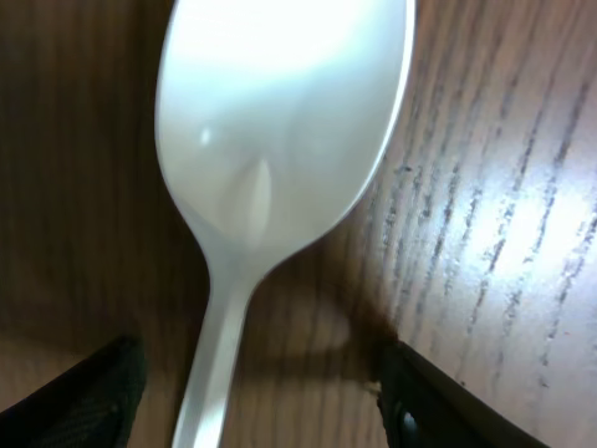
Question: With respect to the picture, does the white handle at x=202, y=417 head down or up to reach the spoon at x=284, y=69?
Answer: Up

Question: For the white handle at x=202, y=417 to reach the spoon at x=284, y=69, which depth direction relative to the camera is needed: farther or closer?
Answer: Closer

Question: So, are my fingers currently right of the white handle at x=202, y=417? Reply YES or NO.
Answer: YES

